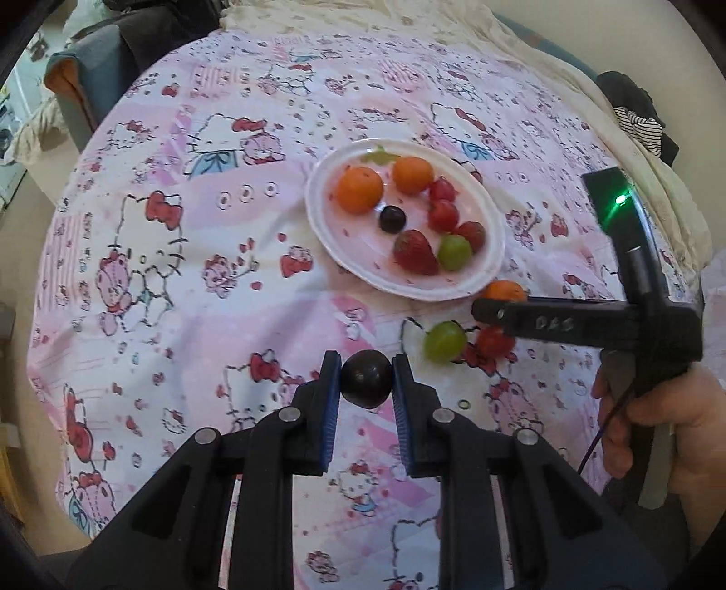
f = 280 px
- Moving a pointer rightward across the image, is the red tomato near column 495, row 341 reached after the dark grape near column 365, row 378?
= yes
- With +z pointing forward from the camera, does the green grape near column 445, row 341 have the greater z coordinate compared with the dark grape near column 365, row 378?
= yes
